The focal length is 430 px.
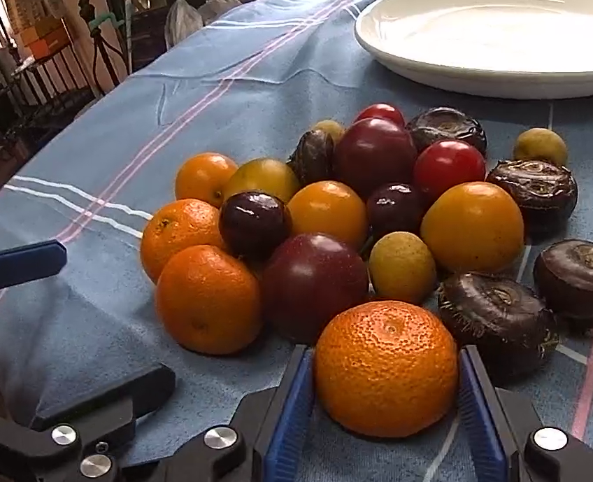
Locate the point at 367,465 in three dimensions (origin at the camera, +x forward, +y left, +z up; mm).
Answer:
(111, -18, -65)

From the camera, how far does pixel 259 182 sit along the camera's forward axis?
19.6cm

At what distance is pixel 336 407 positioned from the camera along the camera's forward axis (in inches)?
4.51

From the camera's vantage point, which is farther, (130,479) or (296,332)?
(296,332)

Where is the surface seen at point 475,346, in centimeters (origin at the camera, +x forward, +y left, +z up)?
(11.1, -5.0, -3.0)

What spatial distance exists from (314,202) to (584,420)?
13.1 centimetres

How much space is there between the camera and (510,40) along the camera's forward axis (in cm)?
29.8

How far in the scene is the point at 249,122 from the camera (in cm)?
30.9

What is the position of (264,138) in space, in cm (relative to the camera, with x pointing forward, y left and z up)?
(28.6, 2.3, 6.9)

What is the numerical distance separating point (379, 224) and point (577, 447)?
0.119 meters

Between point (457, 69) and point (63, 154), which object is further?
point (63, 154)

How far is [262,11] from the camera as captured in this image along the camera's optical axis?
1.704ft

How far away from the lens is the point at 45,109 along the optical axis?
2905mm

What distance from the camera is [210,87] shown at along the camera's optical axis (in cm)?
38.6

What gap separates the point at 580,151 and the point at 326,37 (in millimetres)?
253

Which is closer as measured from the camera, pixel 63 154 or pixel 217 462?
pixel 217 462

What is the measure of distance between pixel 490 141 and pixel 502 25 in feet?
0.613

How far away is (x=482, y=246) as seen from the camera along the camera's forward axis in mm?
142

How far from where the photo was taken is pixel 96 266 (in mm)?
237

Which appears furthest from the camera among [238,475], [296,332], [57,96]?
[57,96]

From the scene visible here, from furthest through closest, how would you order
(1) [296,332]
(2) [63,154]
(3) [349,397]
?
(2) [63,154] > (1) [296,332] > (3) [349,397]

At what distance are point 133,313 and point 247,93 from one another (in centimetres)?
22.9

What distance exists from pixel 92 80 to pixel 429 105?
2628mm
